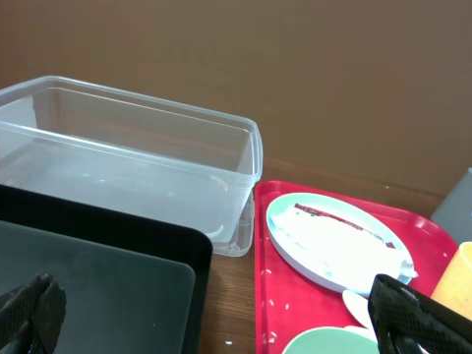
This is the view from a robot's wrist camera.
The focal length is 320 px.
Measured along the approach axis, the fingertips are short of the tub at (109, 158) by 219 mm.
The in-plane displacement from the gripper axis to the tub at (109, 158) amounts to 105 mm left and 49 mm down.
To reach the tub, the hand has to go left.
